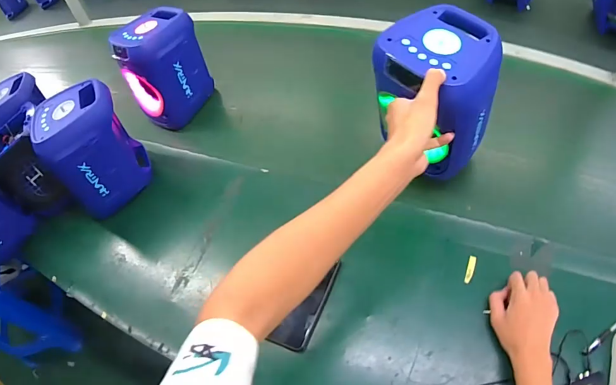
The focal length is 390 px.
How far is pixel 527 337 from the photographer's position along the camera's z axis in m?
0.441

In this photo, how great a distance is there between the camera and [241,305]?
35.8 centimetres

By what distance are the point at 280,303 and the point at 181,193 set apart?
18.49 inches

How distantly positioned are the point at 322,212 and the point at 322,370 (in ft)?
0.895

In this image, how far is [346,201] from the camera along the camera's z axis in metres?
0.418

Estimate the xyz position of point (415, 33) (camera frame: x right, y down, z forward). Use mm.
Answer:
(154, -229, 509)

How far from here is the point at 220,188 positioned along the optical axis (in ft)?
2.494

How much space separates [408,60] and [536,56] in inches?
23.38

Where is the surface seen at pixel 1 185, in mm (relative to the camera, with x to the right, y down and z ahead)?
(-760, -21, 739)

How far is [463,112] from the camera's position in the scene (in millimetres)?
505

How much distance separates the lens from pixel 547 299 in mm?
473

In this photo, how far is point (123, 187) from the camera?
74.2 centimetres

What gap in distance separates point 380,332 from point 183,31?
718mm

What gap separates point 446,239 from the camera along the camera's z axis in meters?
0.609

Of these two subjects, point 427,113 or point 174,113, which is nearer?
point 427,113

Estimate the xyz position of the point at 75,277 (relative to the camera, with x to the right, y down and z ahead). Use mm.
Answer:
(-497, 180, 706)

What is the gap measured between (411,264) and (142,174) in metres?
0.569

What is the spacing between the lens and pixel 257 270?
14.77 inches

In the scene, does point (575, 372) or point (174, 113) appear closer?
point (575, 372)

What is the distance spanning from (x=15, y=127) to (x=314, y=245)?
2.547 ft
